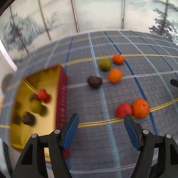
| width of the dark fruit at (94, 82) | 3.8 cm |
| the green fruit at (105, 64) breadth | 3.6 cm |
